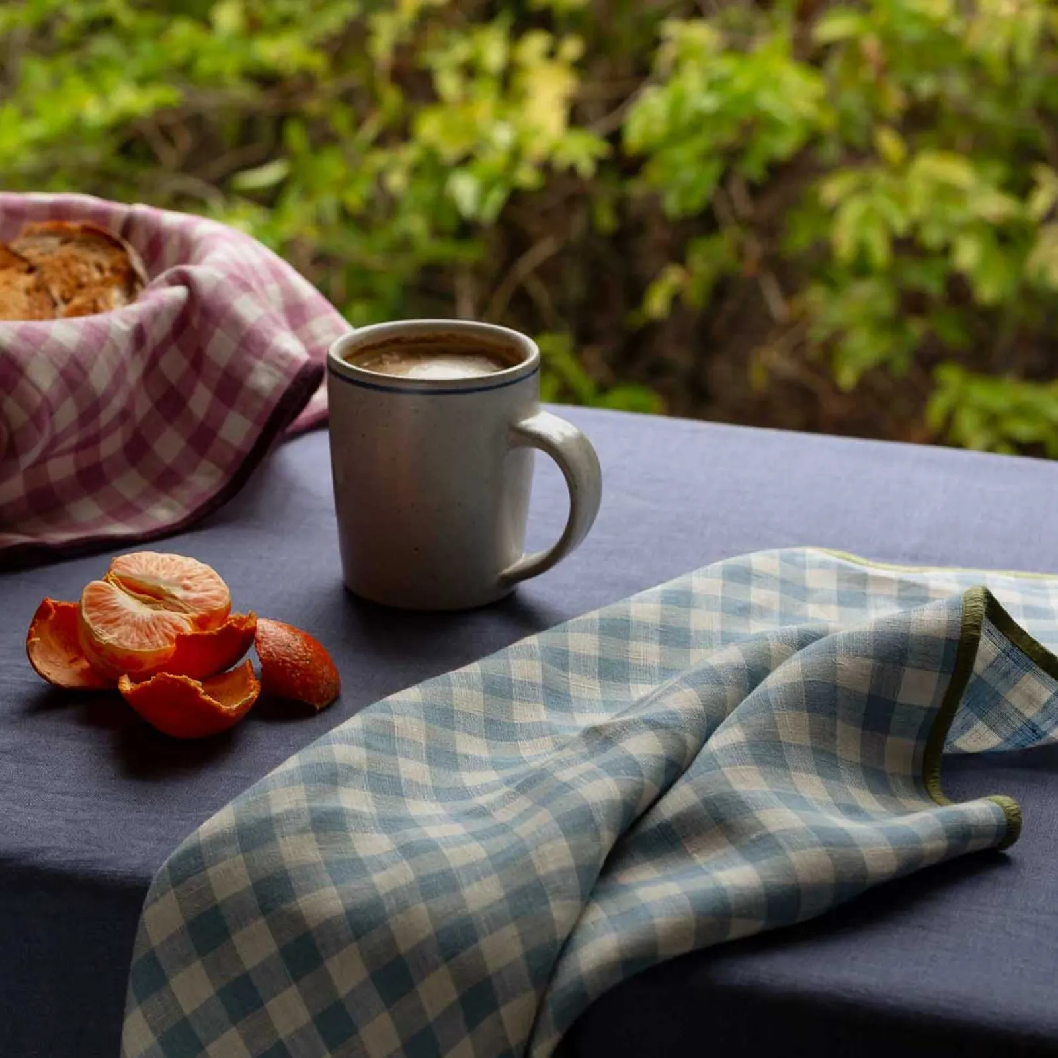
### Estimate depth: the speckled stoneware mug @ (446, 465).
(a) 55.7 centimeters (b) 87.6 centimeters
(b)

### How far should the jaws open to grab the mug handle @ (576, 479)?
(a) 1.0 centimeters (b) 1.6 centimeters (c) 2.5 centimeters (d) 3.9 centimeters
(d)

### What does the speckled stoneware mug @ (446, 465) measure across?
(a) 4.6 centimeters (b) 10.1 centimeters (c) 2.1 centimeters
(b)

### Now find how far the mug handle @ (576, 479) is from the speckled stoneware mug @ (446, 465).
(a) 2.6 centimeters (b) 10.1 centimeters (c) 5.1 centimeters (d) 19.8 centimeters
(c)

